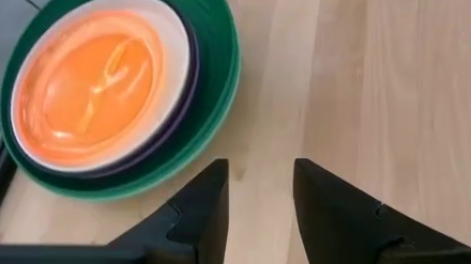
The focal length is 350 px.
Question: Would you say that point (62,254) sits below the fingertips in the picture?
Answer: yep

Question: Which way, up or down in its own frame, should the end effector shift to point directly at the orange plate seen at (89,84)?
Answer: down

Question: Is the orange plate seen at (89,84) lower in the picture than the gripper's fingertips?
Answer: nope

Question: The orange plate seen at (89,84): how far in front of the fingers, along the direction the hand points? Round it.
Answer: 23 cm

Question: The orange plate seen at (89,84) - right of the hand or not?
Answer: nope

